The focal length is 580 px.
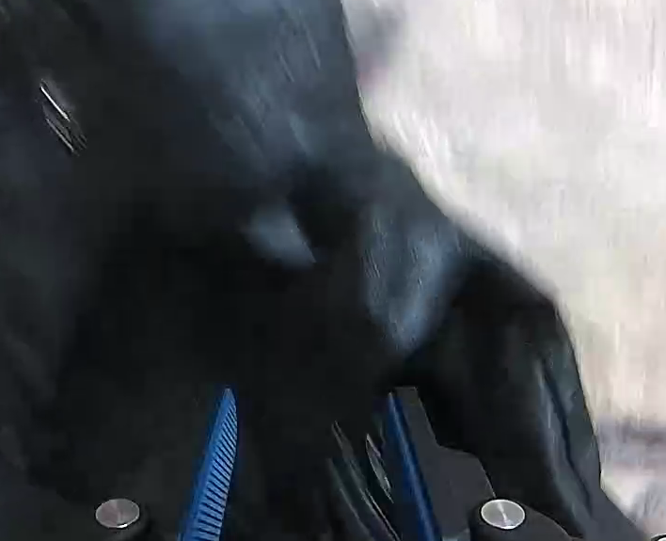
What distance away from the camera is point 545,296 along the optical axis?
18.0 cm

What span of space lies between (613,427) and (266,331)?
133 millimetres

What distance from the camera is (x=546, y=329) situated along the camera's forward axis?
0.18 meters

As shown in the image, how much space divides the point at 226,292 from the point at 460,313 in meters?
0.10

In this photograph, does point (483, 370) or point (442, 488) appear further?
point (483, 370)

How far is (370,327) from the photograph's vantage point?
20.3 cm

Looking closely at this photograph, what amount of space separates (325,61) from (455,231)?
0.258ft

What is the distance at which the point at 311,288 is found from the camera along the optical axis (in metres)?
0.21

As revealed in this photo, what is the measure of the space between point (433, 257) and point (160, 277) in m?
0.12

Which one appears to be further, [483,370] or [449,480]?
[483,370]

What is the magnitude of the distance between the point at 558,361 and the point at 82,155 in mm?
234

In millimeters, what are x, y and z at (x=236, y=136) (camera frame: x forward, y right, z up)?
(223, -38, 53)

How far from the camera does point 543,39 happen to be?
170 mm

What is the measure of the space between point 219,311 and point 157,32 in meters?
0.13

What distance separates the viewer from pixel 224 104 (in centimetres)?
22.4

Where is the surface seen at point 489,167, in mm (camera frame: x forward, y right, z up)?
(184, 52, 33)

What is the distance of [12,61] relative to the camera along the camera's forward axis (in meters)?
0.29

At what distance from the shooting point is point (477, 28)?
180mm

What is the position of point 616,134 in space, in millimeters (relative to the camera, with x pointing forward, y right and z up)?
(165, 91, 42)

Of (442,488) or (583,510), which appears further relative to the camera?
(583,510)

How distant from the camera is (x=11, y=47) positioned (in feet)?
0.97
